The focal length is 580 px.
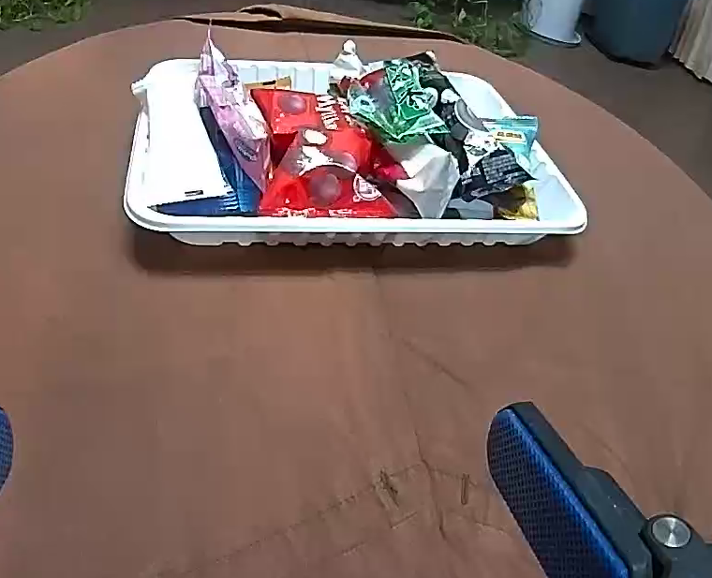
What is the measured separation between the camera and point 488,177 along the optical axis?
337 mm

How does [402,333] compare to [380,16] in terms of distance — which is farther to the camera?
[380,16]

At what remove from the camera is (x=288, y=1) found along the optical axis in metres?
2.112

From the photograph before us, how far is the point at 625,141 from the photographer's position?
0.526 m

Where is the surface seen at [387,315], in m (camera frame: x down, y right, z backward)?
(0.014, 0.017, -0.306)

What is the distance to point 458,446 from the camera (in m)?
0.259

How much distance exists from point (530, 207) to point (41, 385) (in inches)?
11.91

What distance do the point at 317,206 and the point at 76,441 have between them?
0.610 ft

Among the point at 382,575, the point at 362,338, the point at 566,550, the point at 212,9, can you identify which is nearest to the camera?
the point at 566,550

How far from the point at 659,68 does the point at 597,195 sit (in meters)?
2.486

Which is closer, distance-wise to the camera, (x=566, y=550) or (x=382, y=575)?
(x=566, y=550)

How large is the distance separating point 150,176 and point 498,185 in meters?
0.203

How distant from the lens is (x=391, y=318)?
12.03 inches

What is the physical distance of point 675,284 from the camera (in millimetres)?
379

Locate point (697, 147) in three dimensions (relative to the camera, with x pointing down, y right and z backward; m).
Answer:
(-0.486, 1.297, -1.853)

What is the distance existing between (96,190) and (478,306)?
0.239 metres

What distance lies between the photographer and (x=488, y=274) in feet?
1.134

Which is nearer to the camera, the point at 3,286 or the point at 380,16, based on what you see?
the point at 3,286

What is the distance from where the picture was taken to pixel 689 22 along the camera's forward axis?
2.235 m

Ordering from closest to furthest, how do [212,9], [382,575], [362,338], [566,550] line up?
[566,550] → [382,575] → [362,338] → [212,9]

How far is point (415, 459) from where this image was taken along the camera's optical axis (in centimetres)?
24.9

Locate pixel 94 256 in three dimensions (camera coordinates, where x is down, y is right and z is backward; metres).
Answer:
(-0.017, -0.141, -0.292)

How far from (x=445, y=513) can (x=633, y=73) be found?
2535 mm
